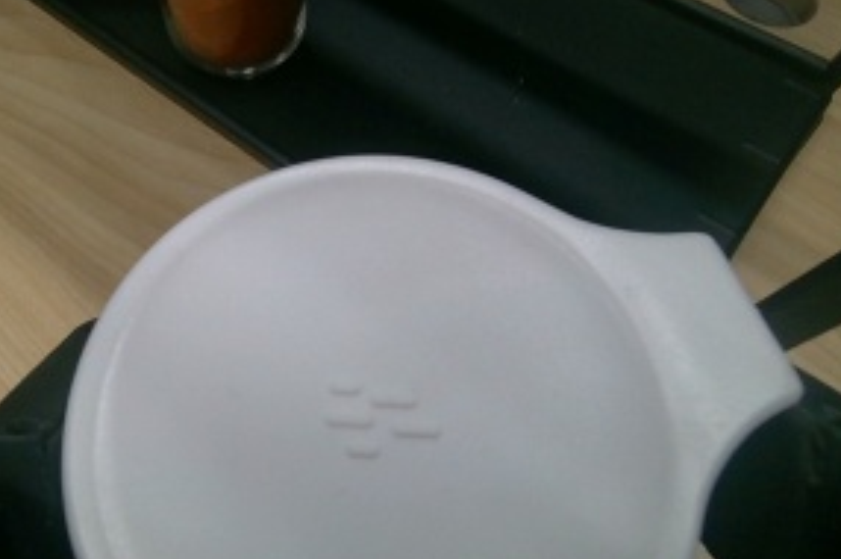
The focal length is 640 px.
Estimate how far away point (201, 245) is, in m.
0.076
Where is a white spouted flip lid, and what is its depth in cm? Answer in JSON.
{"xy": [427, 386], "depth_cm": 6.8}
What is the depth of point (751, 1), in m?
0.330
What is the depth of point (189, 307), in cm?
7.2
